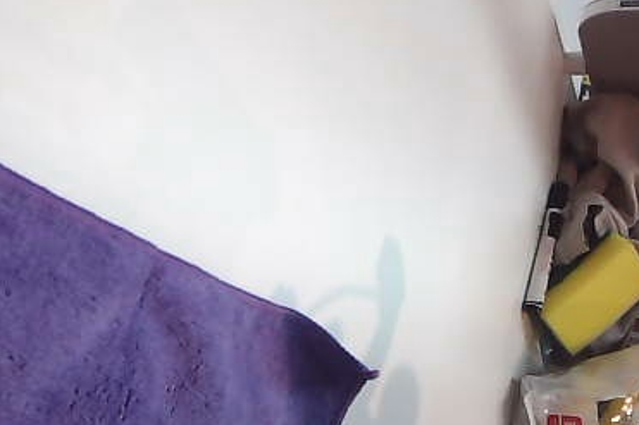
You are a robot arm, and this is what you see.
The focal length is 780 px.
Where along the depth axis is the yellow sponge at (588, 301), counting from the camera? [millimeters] 730 mm
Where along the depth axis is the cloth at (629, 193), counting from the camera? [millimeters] 751 mm
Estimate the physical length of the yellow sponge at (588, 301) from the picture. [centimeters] 10.5 cm
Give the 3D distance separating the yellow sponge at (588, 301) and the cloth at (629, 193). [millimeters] 115 mm
